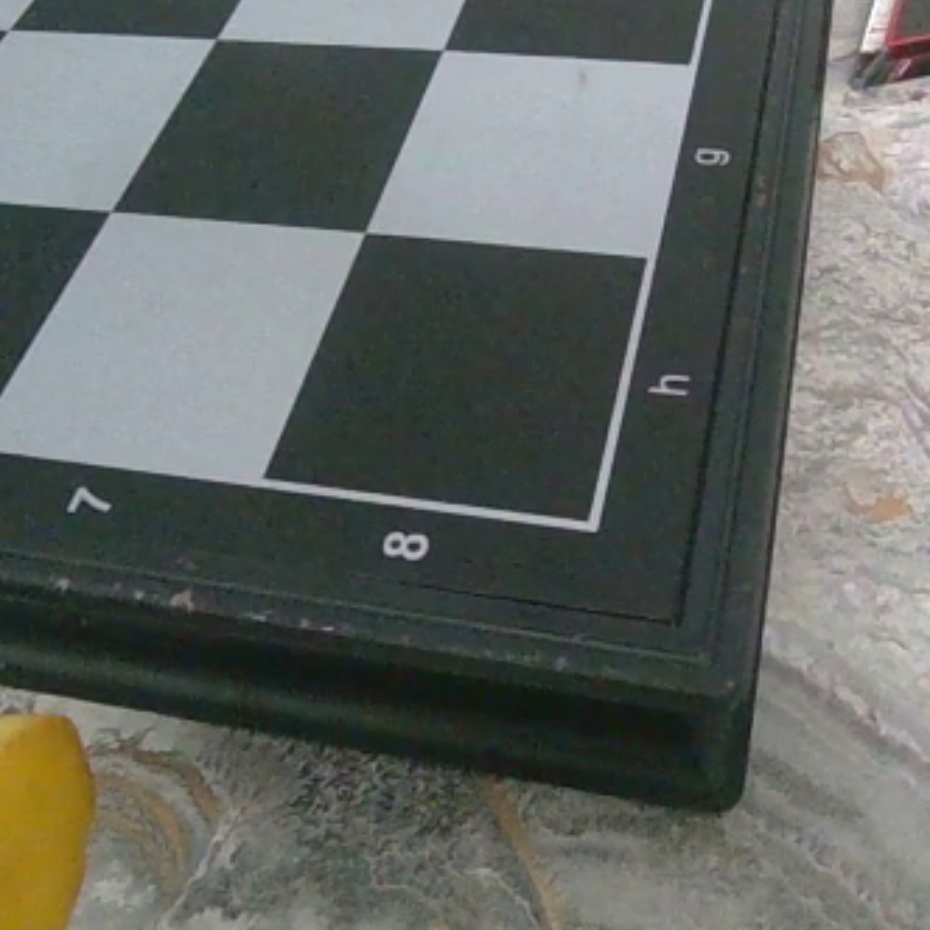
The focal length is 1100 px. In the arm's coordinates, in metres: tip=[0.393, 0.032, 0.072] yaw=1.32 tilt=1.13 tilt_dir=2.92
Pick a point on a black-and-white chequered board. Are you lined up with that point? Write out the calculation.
Black-and-white chequered board: at (261, 107)
Going straight down, the gripper lands at: (652, 922)
Offset right in the image: about -0.058 m
Offset up in the image: about 0.107 m
Image right, in the arm's axes = (cos(yaw), sin(yaw)) = (cos(1.32), sin(1.32)) = (0.248, 0.969)
Image up, in the arm's axes = (-sin(yaw), cos(yaw)) = (-0.969, 0.248)
Move = offset right * image right + offset up * image up = -0.058 * (0.248, 0.969) + 0.107 * (-0.969, 0.248) = (-0.118, -0.030) m
Target = tip + move = (0.393, 0.032) + (-0.118, -0.030) = (0.275, 0.002) m
Distance to move = sqrt((-0.118)^2 + (-0.030)^2) = 0.122 m
Lined up (within 0.02 m)? 0.122 >= 0.02, so no
